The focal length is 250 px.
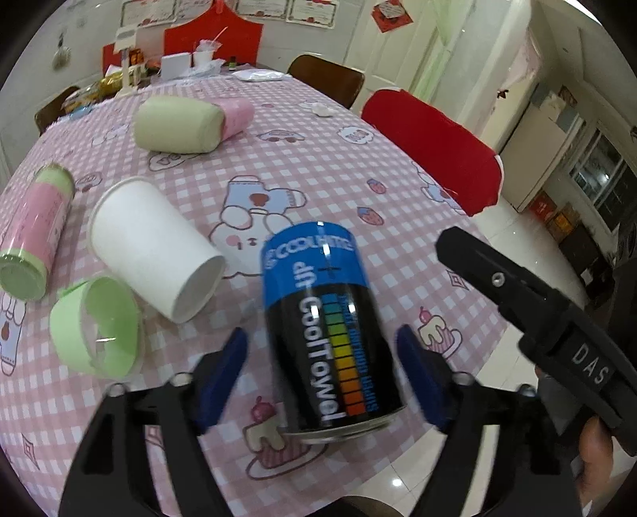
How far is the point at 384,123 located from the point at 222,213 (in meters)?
0.597

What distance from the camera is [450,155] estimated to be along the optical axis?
0.497 metres

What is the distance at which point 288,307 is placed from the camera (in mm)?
116

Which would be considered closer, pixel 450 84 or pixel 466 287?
pixel 466 287

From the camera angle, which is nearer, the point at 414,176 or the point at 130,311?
the point at 130,311

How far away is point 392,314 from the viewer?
0.636 feet

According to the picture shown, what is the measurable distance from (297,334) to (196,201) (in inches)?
7.17

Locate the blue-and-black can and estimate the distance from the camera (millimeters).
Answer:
(327, 330), 106 millimeters

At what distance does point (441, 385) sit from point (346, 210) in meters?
0.212

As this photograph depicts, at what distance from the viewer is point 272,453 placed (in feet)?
0.373

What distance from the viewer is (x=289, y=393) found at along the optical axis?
0.100m

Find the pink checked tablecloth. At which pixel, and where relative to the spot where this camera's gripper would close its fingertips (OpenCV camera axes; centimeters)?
[358, 167], offset (5.5, -17.3, 19.2)

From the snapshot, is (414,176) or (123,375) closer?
(123,375)

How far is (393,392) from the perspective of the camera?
0.098 meters

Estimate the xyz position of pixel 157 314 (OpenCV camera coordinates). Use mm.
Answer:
(-115, 35, 145)

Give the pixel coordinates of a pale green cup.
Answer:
(96, 326)

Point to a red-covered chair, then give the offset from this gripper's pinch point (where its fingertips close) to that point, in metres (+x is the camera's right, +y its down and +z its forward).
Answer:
(434, 147), offset (0.292, -0.336, 0.394)

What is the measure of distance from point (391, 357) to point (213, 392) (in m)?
0.082

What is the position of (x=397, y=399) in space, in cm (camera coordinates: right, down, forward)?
(3.6, 6.2, 9.8)

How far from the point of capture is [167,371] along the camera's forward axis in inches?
4.93

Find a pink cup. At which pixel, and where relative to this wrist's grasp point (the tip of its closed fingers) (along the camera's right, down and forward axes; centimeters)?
(237, 115), offset (-10.9, -23.4, 13.9)

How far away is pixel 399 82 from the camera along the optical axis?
1638mm

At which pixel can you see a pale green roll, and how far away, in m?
(177, 125), 0.211 m
